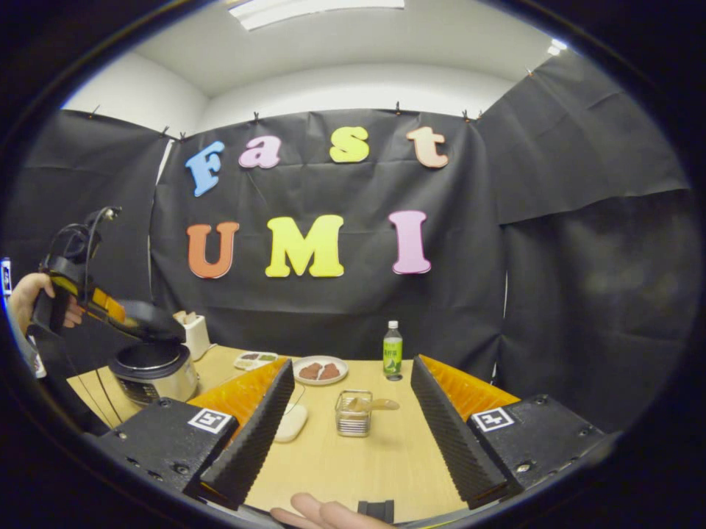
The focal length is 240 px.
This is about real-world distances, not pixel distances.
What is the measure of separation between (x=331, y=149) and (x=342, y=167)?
14.2 cm

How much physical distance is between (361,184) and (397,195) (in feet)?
0.581

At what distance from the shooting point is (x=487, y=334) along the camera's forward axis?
91.1cm

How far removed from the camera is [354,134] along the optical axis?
40.99 inches

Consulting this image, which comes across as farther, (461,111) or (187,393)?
(461,111)

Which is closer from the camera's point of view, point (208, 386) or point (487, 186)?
point (208, 386)

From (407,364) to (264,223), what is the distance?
92.6cm

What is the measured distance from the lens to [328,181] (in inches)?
40.88

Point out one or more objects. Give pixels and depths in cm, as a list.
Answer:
- chopstick holder (352, 422): 40.6 cm

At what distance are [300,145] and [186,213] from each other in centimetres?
72.9

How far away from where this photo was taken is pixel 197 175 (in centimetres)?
103.4

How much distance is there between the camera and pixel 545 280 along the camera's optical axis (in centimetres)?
66.3

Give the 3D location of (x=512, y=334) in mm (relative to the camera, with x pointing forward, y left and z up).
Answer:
(817, -701, -344)

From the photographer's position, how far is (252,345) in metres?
0.997

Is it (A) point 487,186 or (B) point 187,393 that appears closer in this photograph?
(B) point 187,393

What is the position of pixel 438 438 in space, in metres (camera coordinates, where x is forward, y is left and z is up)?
(0.080, -0.043, -0.098)

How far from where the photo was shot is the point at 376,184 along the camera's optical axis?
102.8 cm

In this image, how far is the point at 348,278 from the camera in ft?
3.303
